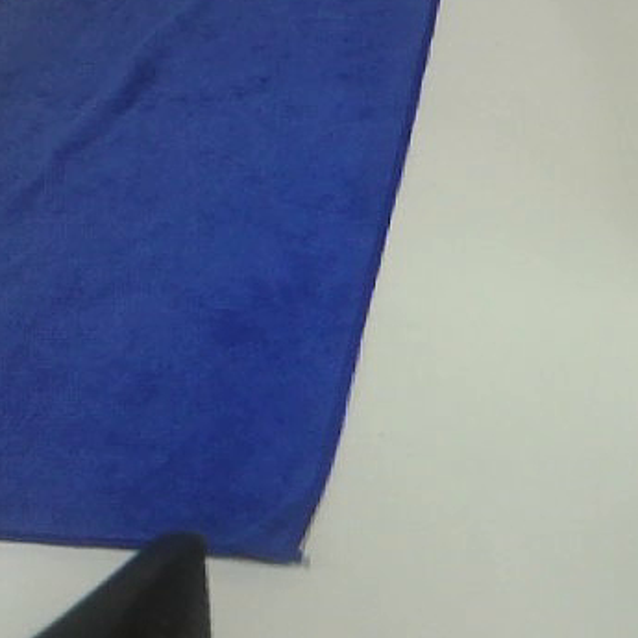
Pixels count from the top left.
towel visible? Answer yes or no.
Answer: yes
